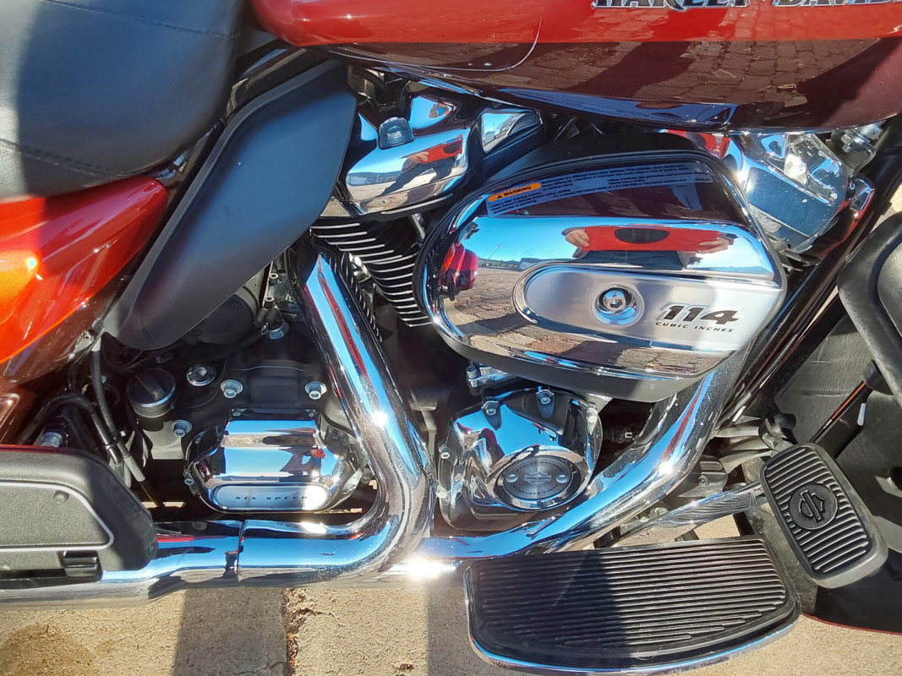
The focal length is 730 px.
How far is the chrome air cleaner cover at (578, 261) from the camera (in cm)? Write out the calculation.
Endpoints: (415, 277), (785, 277)
Actual span ~ 30.3 cm
Span in pixels = 785 - 415 = 370 px
Depth = focal length * actual span / span in pixels = 730 * 30.3 / 370 = 59.8 cm
